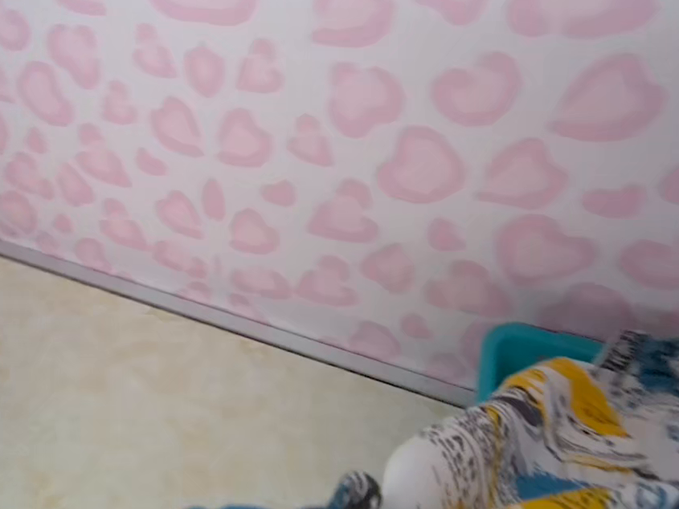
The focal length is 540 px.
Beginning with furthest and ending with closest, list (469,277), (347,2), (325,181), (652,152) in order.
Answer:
(469,277)
(325,181)
(652,152)
(347,2)

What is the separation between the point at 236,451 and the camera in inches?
21.35

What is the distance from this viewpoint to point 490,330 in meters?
0.55

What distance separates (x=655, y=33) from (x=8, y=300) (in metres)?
0.67

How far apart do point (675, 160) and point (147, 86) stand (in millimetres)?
405

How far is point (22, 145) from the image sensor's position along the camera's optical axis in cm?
55.0

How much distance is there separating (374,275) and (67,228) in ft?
1.26

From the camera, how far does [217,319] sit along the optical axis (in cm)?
64.1

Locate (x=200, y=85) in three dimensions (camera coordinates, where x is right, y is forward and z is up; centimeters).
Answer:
(-12.3, 45.7, 14.0)

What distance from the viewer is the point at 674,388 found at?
1.549ft

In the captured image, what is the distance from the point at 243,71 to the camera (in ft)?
1.45

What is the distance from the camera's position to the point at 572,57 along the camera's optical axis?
0.40 metres

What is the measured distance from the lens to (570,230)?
1.596 feet

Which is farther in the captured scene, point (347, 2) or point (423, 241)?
point (423, 241)

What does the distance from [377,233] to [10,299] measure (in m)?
0.46

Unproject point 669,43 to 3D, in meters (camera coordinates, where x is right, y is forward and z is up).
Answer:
(0.192, 0.385, 0.122)

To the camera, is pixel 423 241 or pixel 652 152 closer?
pixel 652 152

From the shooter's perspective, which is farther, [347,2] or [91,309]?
[91,309]

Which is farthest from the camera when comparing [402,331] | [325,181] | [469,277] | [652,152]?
[402,331]

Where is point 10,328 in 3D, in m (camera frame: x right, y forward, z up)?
(-0.401, 0.591, -0.087)

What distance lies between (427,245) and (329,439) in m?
0.21

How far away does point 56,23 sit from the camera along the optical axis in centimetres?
43.7

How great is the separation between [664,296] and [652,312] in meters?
0.02
